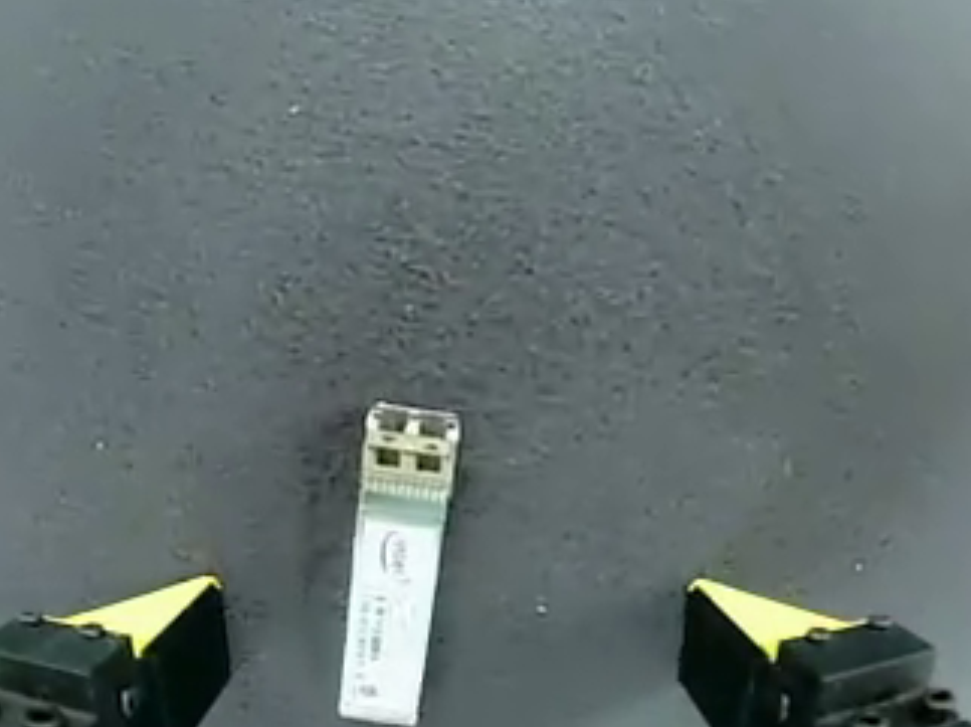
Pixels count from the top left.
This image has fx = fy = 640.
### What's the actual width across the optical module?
My estimate is 0.013 metres.

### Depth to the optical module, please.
Roughly 0.095 metres from the viewpoint.

